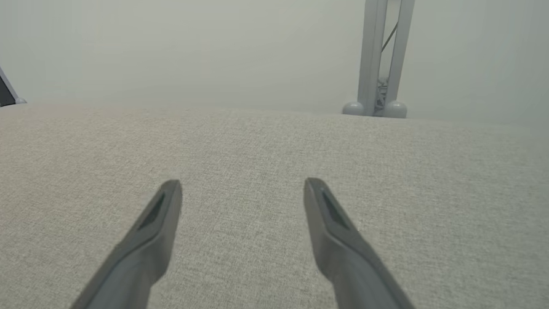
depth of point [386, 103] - 605 mm
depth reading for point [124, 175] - 261 mm
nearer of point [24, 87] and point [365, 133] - Point [365, 133]
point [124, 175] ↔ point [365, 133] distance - 229 mm
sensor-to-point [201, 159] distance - 274 mm
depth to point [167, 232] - 83 mm
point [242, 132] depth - 315 mm
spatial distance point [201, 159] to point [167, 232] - 195 mm
